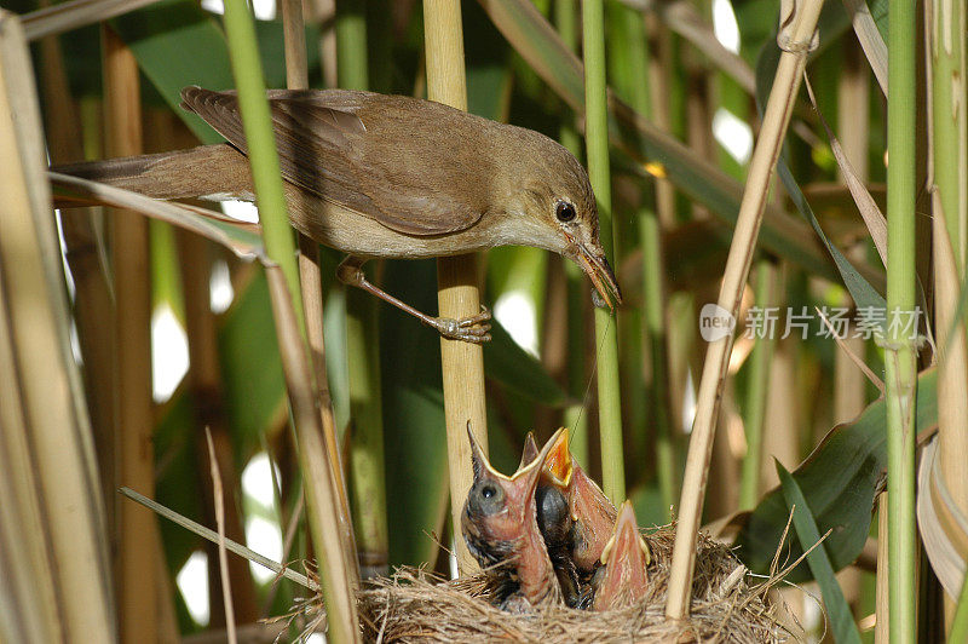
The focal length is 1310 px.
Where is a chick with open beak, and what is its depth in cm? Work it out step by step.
Location: (510, 530)
Endpoints: (468, 424), (529, 605)
Apparent span = √((529 - 468)² + (605 - 424)²) = 191 px
True span ≈ 4.0 cm
Distance = focal length · true span / apparent span = 1310 · 4.0 / 191 = 27.4 cm
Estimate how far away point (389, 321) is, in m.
0.314
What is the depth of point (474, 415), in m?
0.278
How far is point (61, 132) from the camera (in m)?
0.309
